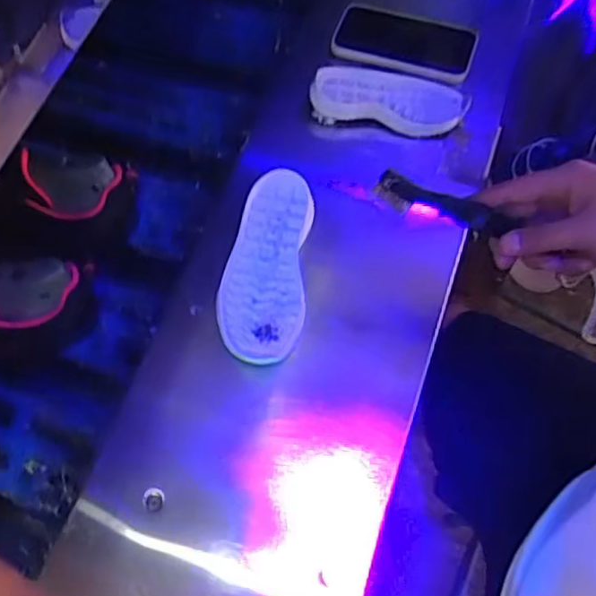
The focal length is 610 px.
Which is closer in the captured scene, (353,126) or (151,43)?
(353,126)

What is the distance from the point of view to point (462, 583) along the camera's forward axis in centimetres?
116.8

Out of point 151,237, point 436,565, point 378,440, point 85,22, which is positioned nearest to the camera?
point 378,440

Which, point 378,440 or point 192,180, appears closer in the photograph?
point 378,440

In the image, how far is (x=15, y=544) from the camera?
0.511 metres

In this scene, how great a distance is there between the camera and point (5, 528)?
0.518 metres

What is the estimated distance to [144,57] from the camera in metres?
0.799

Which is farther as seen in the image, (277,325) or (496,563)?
(496,563)

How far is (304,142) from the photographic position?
75.6cm

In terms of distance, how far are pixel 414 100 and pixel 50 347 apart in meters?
0.469

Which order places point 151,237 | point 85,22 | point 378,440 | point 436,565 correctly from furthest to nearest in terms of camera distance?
point 436,565, point 85,22, point 151,237, point 378,440

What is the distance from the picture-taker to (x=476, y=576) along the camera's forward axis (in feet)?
3.851

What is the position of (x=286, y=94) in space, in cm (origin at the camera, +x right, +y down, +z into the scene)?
(-1.9, -23.7, 74.5)

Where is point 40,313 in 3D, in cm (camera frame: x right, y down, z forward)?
(-23.9, 1.4, 54.0)

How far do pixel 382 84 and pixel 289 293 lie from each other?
0.284 meters

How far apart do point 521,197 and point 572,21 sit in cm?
60.5

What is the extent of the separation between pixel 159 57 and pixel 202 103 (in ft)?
0.356

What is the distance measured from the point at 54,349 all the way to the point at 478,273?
53.7 cm

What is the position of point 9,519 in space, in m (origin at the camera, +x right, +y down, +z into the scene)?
(-0.266, 0.204, 0.521)

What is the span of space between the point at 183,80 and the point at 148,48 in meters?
0.060

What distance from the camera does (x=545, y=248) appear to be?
19.40 inches

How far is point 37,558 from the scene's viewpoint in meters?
0.505

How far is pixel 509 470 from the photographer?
28.14 inches
